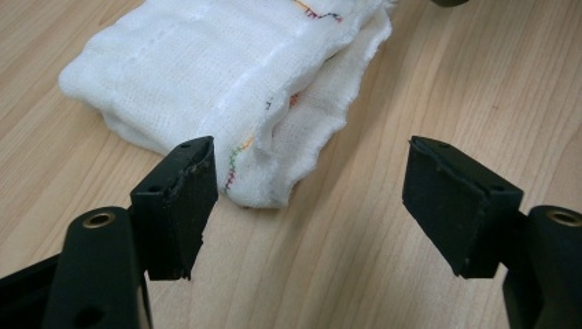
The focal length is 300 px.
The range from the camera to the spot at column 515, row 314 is 0.06 m.
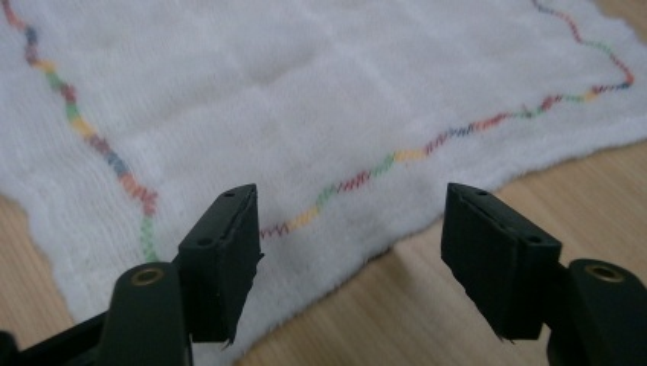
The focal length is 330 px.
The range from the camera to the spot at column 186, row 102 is 0.13 m.
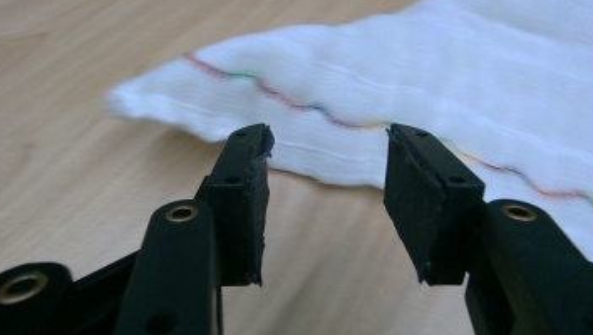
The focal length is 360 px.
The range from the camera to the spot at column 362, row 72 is 0.18 m.
